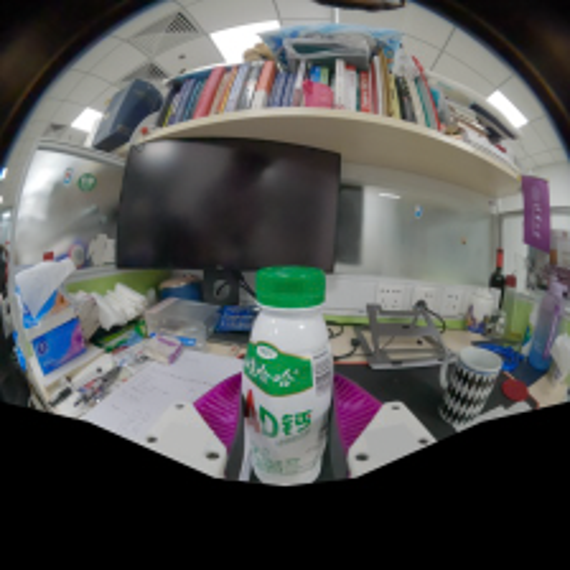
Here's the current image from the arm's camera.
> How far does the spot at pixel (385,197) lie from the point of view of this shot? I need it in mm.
Estimated at 586 mm.
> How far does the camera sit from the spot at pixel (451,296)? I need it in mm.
Roughly 559 mm from the viewpoint.
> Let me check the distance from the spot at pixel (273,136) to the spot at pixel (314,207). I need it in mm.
Approximately 207 mm.
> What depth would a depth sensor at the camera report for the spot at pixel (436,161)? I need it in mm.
Maybe 409 mm.
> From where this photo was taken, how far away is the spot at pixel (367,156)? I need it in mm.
Approximately 499 mm.
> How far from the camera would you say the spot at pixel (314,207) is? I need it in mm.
522 mm or so.
